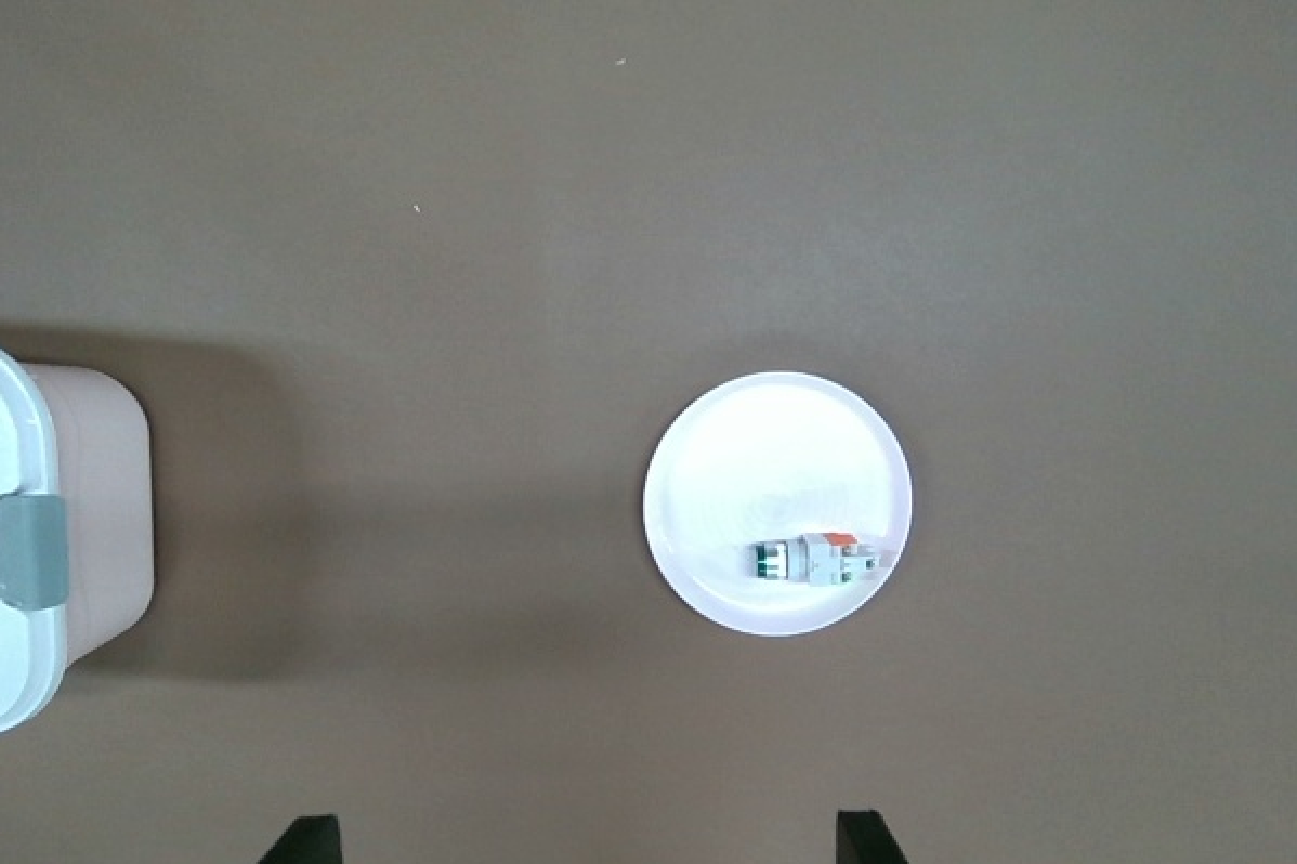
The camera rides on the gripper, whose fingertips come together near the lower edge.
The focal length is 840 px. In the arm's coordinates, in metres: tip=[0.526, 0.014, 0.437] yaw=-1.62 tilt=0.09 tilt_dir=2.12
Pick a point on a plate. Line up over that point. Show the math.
Plate: pixel (778, 455)
Going straight down, the gripper lands at: (669, 506)
Gap right in the image ≈ 0.075 m
Gap up in the image ≈ 0.035 m
Image right, in the arm's axes = (cos(yaw), sin(yaw)) = (cos(-1.62), sin(-1.62)) = (-0.049, -0.999)
Image up, in the arm's axes = (-sin(yaw), cos(yaw)) = (0.999, -0.049)
Move = gap right × image right + gap up × image up = 0.075 × (-0.049, -0.999) + 0.035 × (0.999, -0.049) = (0.031, -0.077) m
Target = tip + move = (0.526, 0.014) + (0.031, -0.077) = (0.557, -0.063) m
Length of the move = √(0.031² + (-0.077)²) = 0.083 m
Lined up before moving (within 0.02 m)? 0.083 ≥ 0.02, so no
